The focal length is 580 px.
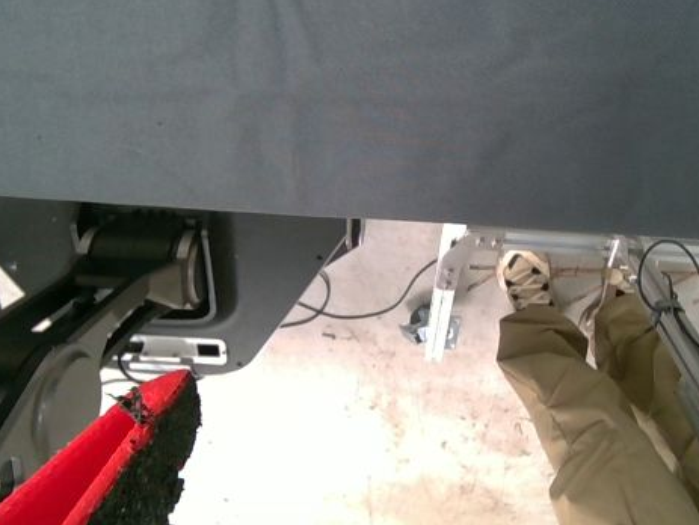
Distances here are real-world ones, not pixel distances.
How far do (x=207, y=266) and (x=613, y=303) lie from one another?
90.5cm

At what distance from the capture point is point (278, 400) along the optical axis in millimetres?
1674

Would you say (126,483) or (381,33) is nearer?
(126,483)

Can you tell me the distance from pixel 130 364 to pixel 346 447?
0.83 m

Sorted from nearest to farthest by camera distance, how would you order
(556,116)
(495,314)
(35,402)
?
(556,116)
(35,402)
(495,314)

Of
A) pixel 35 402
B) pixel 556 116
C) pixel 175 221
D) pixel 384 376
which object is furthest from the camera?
pixel 384 376

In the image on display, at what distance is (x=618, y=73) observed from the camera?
213mm

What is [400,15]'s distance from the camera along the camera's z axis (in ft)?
0.69

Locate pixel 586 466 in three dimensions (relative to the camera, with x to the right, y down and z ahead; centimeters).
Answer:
(35.1, 30.4, 84.4)

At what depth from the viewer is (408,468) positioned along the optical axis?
1803 mm

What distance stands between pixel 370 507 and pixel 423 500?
173mm

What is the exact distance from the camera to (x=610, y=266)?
1192 mm

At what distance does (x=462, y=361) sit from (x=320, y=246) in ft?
2.35

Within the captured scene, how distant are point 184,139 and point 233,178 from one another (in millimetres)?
25

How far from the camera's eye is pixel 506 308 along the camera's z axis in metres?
1.44

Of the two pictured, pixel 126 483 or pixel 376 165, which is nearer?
pixel 126 483

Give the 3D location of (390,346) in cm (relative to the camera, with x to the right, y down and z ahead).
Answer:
(10.9, 21.9, 153.9)

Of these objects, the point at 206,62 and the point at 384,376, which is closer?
the point at 206,62

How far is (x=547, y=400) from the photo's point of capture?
0.98 m

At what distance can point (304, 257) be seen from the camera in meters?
1.01

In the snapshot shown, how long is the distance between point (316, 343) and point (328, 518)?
74.6cm

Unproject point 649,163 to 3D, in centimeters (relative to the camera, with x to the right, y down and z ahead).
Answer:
(12.7, -4.2, 23.3)

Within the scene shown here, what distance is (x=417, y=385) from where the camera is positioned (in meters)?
1.61
